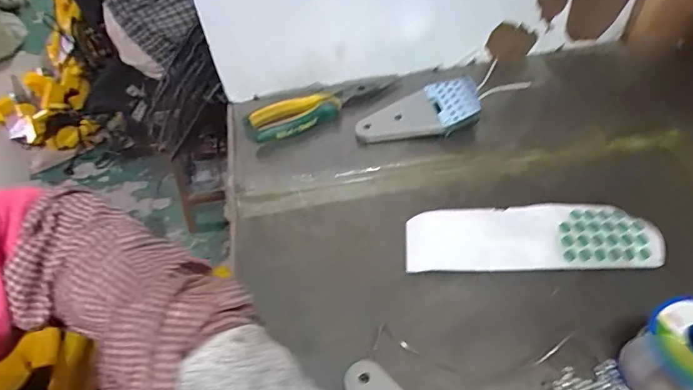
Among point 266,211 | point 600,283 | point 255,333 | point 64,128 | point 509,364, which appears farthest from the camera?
point 64,128

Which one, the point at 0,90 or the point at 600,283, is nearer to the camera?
the point at 600,283

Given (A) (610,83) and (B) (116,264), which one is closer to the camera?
(B) (116,264)

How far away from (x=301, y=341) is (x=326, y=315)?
30 millimetres

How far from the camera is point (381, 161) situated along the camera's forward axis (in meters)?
0.492

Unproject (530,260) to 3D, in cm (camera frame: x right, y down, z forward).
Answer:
(16.3, 5.8, 38.7)

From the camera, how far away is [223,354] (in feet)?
0.769

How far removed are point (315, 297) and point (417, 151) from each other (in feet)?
0.678

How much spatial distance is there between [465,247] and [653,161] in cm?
23.6

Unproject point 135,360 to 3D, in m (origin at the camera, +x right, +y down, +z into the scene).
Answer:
(-0.109, 0.086, 0.234)

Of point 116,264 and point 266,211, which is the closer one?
point 116,264

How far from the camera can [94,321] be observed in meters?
0.278

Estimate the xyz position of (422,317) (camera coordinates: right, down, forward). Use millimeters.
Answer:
(64, 102, 366)

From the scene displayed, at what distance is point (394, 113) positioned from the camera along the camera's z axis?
519 millimetres

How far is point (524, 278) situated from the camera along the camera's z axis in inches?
15.06

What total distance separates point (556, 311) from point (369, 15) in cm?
46.7

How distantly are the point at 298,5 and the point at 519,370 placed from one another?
0.470m

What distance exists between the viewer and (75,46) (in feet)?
5.573

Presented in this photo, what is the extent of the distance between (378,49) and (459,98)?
0.250 m

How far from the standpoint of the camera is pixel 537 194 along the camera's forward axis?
445 mm

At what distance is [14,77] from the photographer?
6.310ft

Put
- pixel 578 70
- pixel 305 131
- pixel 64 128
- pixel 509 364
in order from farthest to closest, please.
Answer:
pixel 64 128, pixel 578 70, pixel 305 131, pixel 509 364

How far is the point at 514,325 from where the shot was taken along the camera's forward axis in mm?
360
